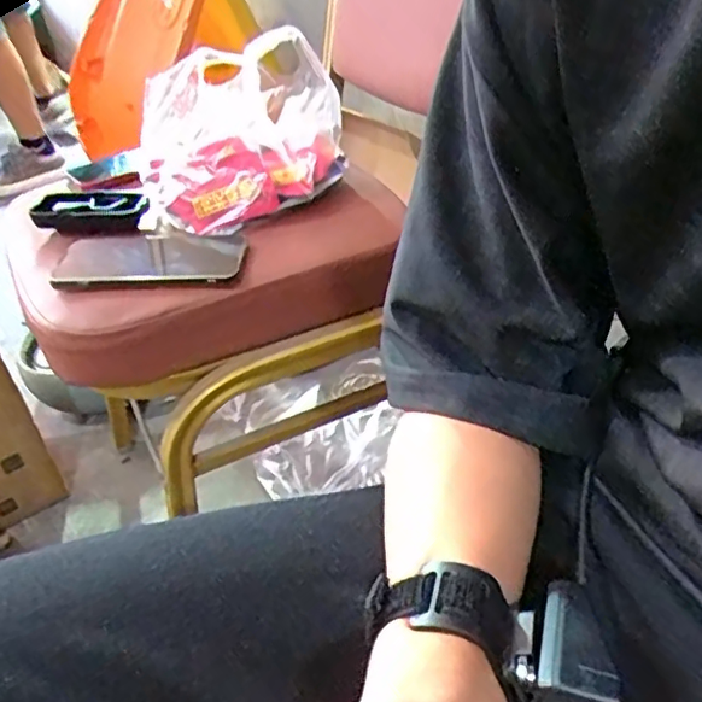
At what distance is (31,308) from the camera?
1.936 feet

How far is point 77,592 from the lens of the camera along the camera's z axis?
1.041ft

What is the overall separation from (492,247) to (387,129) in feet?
3.513

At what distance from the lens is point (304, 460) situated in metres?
1.050

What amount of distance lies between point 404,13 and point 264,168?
26.2 cm

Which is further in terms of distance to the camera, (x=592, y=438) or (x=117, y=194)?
(x=117, y=194)

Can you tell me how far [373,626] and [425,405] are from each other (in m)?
0.136

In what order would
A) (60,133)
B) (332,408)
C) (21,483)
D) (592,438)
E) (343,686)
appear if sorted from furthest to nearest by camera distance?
1. (60,133)
2. (21,483)
3. (332,408)
4. (592,438)
5. (343,686)

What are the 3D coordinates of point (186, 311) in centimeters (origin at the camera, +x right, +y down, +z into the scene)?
(-14.2, -3.4, 58.5)

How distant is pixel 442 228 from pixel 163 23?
4.501ft

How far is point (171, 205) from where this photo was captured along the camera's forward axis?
0.694 m

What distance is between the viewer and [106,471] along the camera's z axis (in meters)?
1.127

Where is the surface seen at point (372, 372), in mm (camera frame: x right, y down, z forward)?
(38, 38, 1221)

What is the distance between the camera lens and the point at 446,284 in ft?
1.205

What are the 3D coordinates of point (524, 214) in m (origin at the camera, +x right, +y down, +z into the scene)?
(0.079, -0.063, 0.310)

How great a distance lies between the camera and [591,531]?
1.193 ft

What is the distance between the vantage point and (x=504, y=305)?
1.160ft

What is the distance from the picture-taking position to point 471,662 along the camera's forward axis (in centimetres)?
26.1

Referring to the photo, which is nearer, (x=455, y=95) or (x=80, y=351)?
(x=455, y=95)

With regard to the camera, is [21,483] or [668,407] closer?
[668,407]

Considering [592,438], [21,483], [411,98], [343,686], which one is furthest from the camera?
[21,483]

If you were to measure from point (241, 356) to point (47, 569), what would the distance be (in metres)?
0.310
